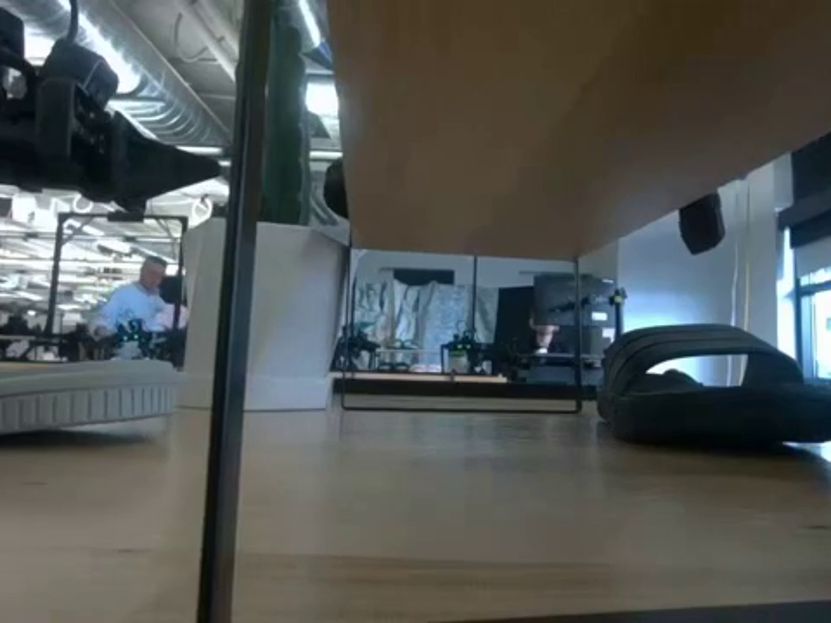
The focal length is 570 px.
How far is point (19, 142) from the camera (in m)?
0.412
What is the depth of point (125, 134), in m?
0.435
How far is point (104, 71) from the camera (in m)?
0.452
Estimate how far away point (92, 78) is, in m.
0.439
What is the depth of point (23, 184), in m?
0.436
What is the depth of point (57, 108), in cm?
36.2
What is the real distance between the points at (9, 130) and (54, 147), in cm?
8.9
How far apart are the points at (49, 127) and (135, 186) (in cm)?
8.2
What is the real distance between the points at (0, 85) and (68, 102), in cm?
13.1
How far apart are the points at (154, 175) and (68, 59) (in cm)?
10.1
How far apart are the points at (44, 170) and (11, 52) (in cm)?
10.7
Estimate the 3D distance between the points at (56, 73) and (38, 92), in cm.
1.7
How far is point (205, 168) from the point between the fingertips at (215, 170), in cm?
0.9
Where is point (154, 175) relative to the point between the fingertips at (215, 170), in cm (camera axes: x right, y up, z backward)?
-3.6, -1.1, 2.7
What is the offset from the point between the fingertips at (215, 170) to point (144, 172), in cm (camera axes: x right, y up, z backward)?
-4.2, -0.9, 3.1
